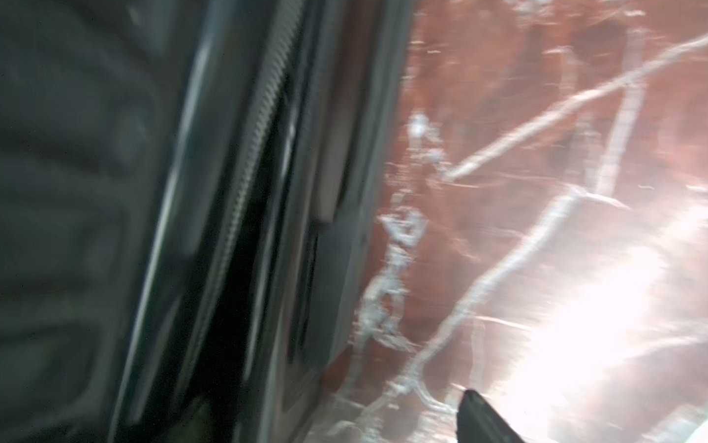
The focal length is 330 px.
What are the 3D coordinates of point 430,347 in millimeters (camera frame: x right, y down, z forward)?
(40, 62, 178)

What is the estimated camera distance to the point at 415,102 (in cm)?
19.0

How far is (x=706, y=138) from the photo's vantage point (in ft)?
0.503

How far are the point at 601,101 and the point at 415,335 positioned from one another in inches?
5.57

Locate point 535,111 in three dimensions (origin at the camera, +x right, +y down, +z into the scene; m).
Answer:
(0.092, -0.052, 0.173)

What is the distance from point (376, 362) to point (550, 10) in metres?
0.196

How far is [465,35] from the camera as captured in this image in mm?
186

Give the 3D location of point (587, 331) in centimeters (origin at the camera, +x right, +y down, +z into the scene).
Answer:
(10.7, 4.7, 16.0)

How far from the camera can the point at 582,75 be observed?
0.169 meters

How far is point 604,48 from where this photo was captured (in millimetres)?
167

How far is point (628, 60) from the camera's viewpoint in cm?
16.4

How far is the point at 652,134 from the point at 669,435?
0.401ft

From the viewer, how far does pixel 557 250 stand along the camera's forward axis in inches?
6.53

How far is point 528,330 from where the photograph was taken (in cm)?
16.6

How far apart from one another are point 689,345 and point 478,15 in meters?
0.175

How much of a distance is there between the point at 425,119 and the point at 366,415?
15.7 cm

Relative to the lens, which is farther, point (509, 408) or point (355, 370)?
point (355, 370)

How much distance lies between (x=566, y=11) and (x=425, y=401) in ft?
0.657

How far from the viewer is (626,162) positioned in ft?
0.528
